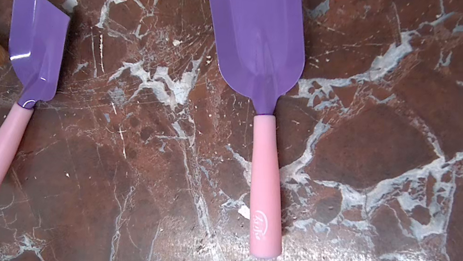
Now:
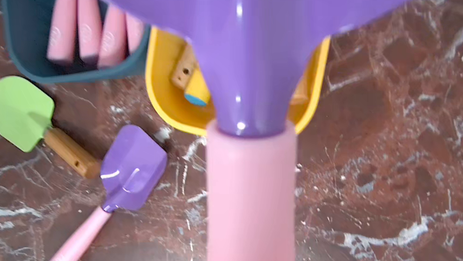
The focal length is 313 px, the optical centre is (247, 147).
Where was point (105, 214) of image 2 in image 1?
[25, 111]
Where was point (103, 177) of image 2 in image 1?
[13, 64]
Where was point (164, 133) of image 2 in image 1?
[72, 1]
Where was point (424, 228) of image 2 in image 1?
[406, 49]
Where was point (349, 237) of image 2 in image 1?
[304, 83]
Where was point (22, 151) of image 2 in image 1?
out of view
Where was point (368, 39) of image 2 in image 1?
out of view
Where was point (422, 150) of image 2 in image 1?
out of view
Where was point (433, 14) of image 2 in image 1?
out of view
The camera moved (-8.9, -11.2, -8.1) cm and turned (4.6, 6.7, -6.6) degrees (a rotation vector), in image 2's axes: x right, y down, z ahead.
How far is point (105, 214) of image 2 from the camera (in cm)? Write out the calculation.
Same point in image 1: (25, 111)
Lens distortion: small
Corrected for the turn = (25, 111) rotated by (-4.6, -6.7, 6.6) degrees = (-28, 104)
Shift in x = -28 - 105 = -133 px
Pixels from centre = -28 - 247 = -275 px
Depth = (focal length · move right - pixels from centre · move ahead) / shift = (313 · (-8.9) - (-275) · (-8.1)) / (-133) = (-2785.7 - 2227.5) / (-133) = -5013.2 / (-133) = 37.7 cm
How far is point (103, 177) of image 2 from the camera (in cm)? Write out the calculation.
Same point in image 1: (13, 64)
Lens distortion: small, but non-square pixels can throw off triangulation
Depth by eye ≈ 37.1 cm
